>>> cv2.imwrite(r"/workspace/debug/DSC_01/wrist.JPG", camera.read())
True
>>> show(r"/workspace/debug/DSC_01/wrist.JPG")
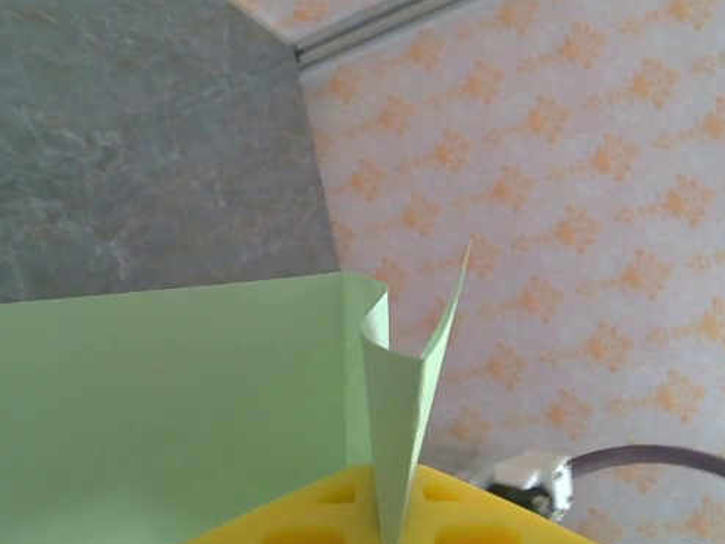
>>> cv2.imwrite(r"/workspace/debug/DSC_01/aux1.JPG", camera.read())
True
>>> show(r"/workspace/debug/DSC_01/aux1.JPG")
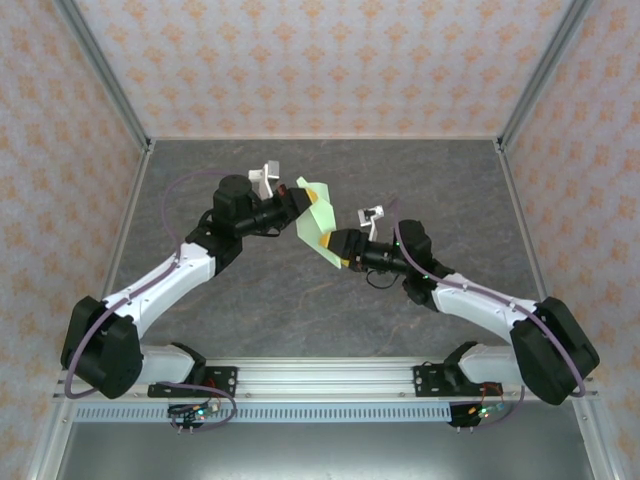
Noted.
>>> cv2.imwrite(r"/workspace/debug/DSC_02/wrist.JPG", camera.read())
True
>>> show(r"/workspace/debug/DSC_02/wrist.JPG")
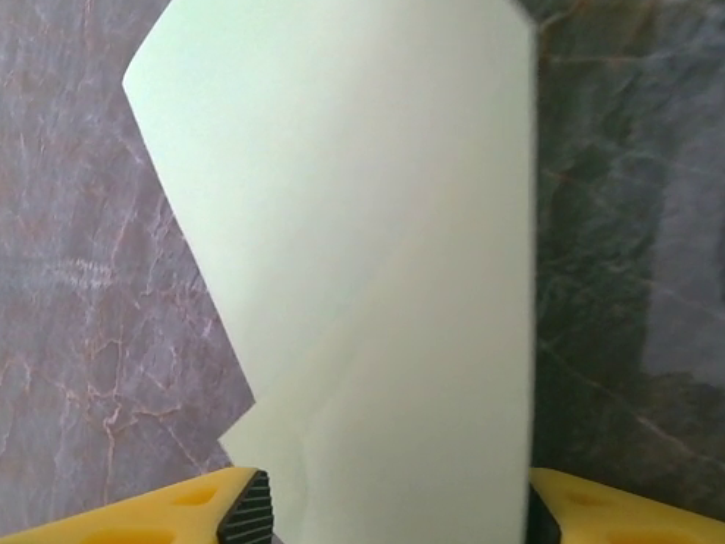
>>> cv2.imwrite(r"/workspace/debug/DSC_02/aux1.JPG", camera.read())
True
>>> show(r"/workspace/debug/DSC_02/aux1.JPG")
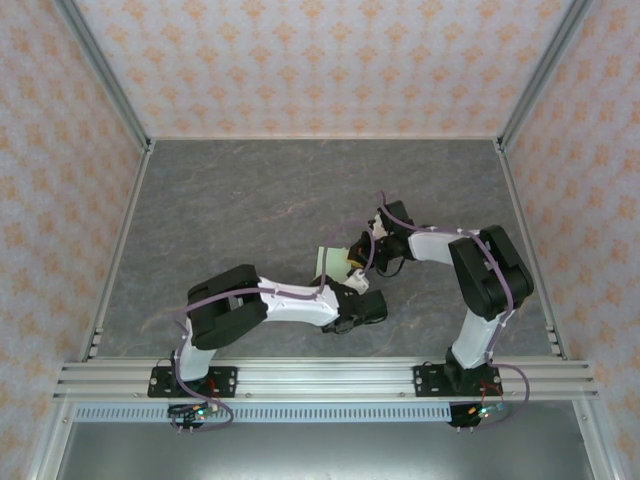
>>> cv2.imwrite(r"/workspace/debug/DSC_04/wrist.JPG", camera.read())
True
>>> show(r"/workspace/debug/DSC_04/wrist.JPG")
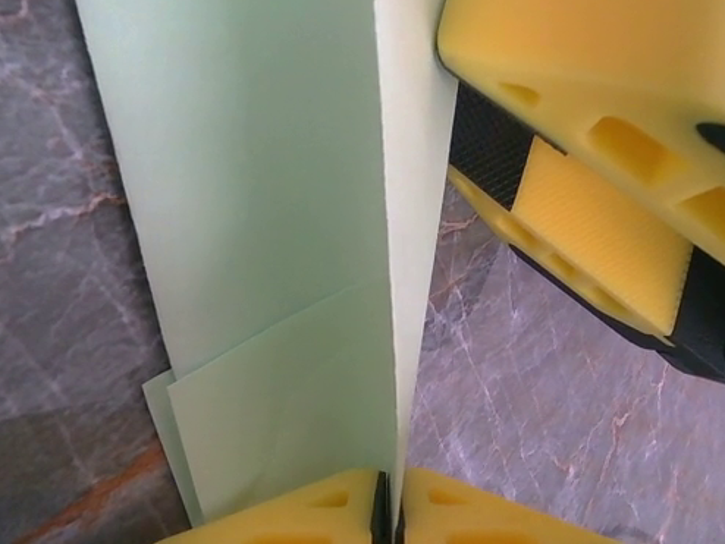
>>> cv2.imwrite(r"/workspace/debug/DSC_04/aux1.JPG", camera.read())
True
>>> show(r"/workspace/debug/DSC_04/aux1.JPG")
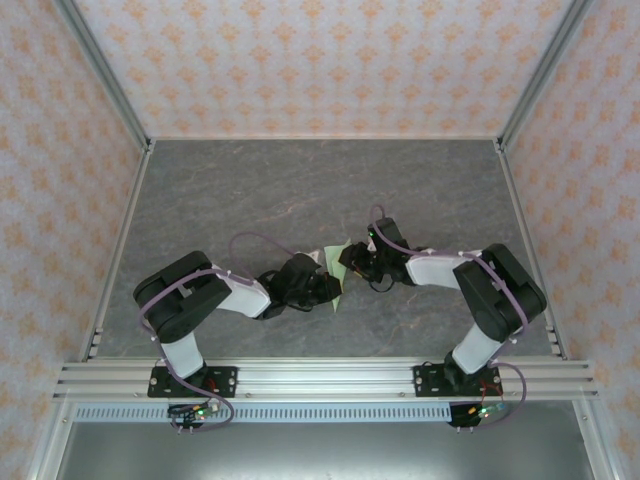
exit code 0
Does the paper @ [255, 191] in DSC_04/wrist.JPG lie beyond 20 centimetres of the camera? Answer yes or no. no
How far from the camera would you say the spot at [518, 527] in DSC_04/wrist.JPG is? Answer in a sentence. It's about 6.9 centimetres away.
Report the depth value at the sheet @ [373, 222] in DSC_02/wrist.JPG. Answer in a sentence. The depth is 11.2 centimetres.
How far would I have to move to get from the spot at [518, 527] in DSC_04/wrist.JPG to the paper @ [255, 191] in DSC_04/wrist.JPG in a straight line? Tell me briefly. Straight line: 5.4 centimetres.
